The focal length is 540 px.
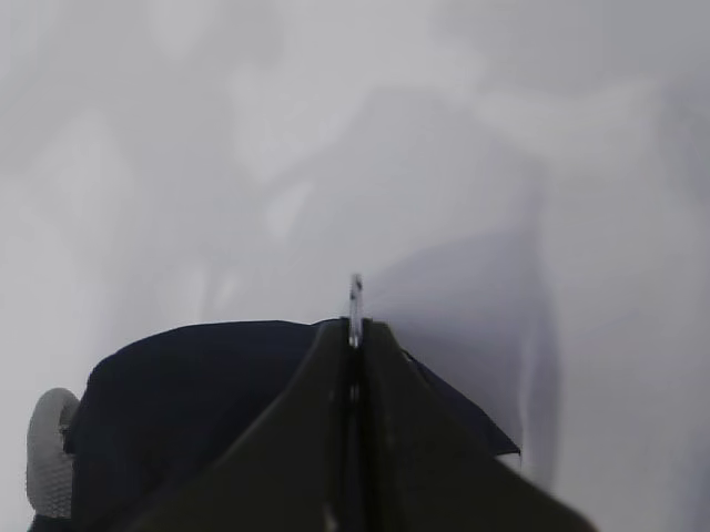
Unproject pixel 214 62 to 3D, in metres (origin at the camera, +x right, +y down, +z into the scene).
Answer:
(-0.117, -0.151, 0.449)

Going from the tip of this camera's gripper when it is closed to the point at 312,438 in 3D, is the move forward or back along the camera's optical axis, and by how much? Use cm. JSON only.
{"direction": "back", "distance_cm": 4.6}

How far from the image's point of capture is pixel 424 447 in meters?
0.073

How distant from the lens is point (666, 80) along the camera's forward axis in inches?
12.51

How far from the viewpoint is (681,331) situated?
0.941 feet

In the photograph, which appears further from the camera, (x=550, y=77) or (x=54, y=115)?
(x=54, y=115)

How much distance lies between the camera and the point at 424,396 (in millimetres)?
87

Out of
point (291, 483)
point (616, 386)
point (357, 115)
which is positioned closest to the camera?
point (291, 483)

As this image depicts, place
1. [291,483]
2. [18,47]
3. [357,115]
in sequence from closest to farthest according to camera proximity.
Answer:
[291,483] < [357,115] < [18,47]

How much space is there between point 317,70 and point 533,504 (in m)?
0.390

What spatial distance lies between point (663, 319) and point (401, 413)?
10.29 inches

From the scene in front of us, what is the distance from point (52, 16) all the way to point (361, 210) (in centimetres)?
39.5

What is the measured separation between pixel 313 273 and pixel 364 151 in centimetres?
9.2

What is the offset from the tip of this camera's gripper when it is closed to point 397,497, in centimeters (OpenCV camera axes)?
(0.6, 0.3, -6.0)

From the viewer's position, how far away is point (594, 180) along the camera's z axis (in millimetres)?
320

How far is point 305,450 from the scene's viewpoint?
7.2cm

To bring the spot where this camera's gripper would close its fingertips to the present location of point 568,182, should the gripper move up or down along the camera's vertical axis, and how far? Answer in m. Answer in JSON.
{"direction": "up", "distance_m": 0.063}

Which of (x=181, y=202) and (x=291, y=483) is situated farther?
(x=181, y=202)

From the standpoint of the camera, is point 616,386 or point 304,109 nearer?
point 616,386

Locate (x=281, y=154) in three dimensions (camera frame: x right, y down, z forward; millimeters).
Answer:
(-57, -68, 404)

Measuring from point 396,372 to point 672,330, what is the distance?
9.93 inches

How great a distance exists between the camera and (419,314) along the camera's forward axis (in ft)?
1.108

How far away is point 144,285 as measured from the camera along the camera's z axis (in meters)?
0.407

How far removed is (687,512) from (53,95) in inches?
22.06

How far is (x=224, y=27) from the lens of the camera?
0.454 meters

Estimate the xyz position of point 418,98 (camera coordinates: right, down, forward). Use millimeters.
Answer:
(42, -102, 375)

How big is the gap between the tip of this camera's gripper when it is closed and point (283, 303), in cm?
25.7
